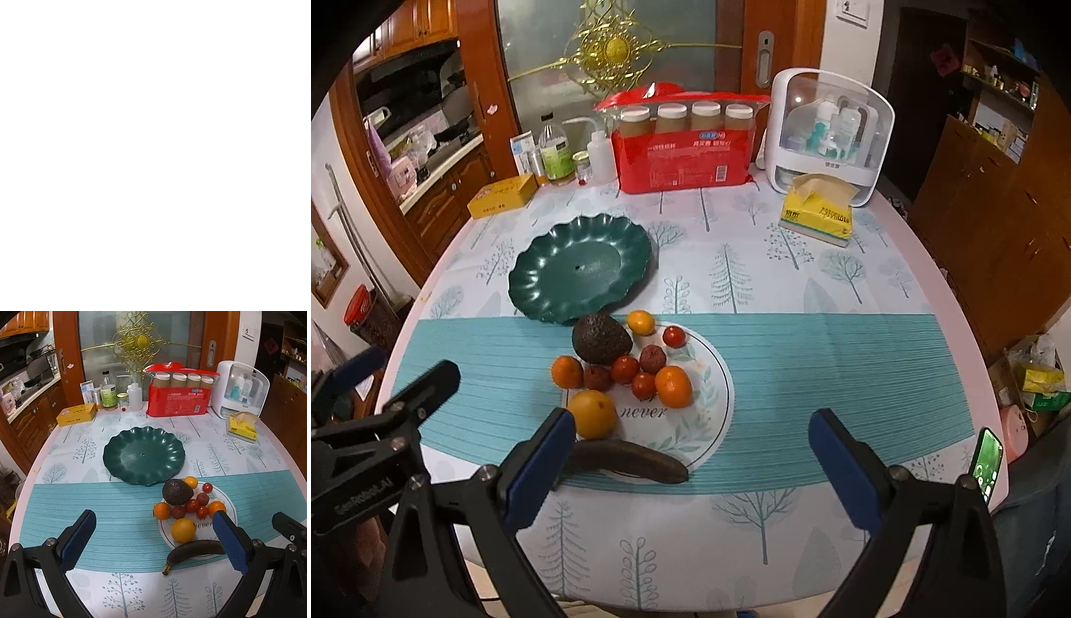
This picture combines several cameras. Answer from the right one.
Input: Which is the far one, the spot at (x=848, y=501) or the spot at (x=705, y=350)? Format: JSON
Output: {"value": "spot at (x=705, y=350)"}
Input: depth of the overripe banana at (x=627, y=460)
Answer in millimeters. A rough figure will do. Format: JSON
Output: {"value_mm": 255}
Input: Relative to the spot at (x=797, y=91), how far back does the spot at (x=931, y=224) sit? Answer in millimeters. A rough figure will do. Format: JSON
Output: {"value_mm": 1015}
